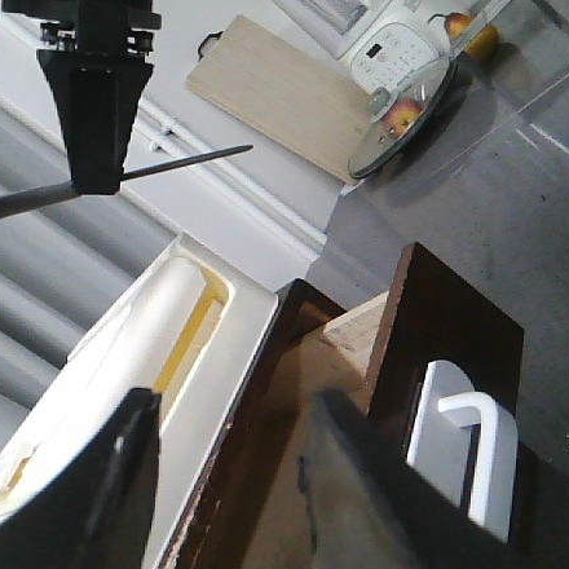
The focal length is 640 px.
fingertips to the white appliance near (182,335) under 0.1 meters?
No.
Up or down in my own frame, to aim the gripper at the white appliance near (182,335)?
Down.
